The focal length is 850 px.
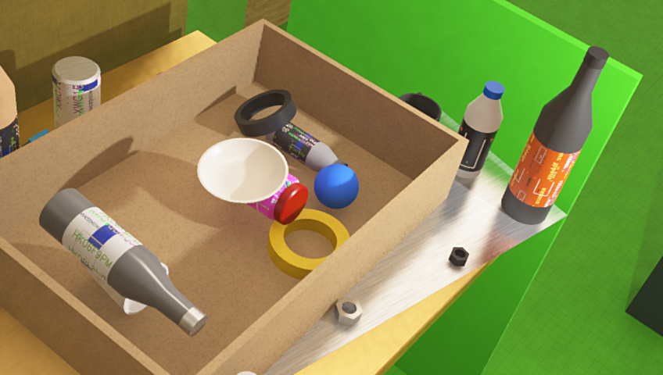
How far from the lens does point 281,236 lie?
1175 millimetres

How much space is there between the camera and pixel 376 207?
1.286 metres

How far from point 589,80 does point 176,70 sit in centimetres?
58.7

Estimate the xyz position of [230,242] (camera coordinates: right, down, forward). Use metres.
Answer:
(-0.141, 0.077, 1.181)

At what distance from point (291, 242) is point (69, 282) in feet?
1.001

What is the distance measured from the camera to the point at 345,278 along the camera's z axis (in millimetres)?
1109

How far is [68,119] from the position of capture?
48.38 inches

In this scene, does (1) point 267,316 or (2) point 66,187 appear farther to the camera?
(2) point 66,187

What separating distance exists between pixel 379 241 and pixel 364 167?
0.225 meters

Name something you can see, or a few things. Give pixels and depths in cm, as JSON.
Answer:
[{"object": "ball", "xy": [336, 186], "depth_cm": 122.1}, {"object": "nut", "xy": [459, 253], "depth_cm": 124.5}, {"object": "bowl", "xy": [242, 170], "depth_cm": 116.1}]

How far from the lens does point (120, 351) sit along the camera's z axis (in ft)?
2.950

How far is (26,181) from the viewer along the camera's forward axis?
3.615ft

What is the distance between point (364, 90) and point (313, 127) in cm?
12.5

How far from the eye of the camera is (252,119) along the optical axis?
138.2 cm

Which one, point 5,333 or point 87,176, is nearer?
point 5,333

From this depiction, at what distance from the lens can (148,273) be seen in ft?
3.159

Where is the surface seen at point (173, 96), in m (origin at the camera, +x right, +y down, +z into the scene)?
(-0.238, -0.137, 1.275)

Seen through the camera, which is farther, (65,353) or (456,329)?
(456,329)
